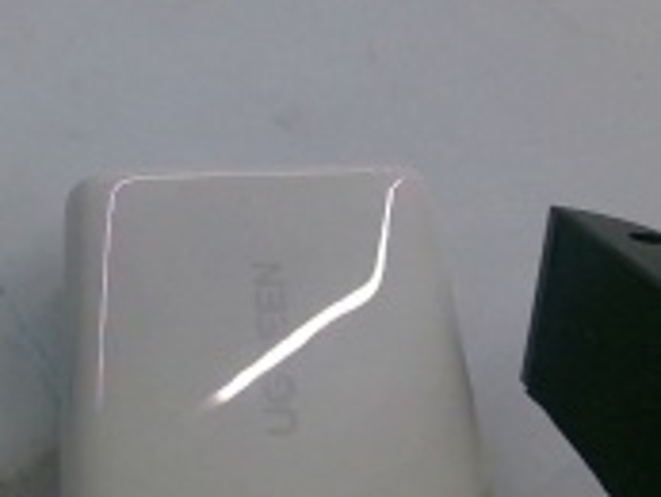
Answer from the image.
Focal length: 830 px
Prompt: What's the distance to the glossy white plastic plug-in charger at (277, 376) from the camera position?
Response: about 3.6 in

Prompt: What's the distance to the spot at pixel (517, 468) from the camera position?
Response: about 4.7 in

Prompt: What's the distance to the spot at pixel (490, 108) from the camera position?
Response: about 5.9 in

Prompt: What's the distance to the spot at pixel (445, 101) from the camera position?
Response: about 5.9 in

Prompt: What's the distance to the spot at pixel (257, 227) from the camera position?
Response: about 3.9 in

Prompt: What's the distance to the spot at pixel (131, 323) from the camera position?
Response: about 3.6 in

